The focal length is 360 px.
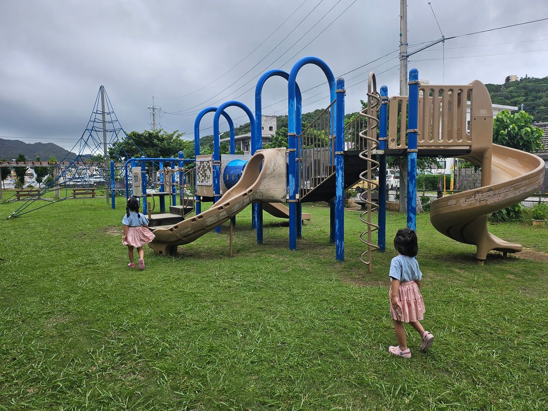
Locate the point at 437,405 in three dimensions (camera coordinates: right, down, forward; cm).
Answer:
(111, 136, 245)

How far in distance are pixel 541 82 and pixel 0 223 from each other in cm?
7215

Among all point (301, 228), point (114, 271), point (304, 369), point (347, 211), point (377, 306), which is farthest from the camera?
point (347, 211)

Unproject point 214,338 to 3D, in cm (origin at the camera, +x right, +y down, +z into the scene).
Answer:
(-57, 128, 347)

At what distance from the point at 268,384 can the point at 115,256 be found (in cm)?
560

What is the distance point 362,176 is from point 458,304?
10.2 ft

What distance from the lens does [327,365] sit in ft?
9.71

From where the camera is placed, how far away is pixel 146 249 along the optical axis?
8.22 m

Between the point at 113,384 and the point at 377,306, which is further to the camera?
the point at 377,306

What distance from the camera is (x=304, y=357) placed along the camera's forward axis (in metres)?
3.08

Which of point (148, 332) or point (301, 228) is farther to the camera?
point (301, 228)

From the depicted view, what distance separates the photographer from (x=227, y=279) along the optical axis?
5496 mm

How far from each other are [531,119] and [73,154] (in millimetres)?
24595

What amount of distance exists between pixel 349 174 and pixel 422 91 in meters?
2.28

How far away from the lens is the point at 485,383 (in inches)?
106

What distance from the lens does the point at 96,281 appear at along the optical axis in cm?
543

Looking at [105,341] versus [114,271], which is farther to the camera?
[114,271]

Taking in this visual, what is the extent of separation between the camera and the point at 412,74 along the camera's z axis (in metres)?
5.61

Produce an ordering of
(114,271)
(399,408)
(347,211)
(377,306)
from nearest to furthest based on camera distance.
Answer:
(399,408)
(377,306)
(114,271)
(347,211)

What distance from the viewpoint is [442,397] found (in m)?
2.54

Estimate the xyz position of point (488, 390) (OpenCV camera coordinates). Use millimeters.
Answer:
(1550, 1338, 2607)

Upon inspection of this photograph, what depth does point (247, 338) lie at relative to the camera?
135 inches

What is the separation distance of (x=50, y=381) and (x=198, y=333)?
1.27 metres
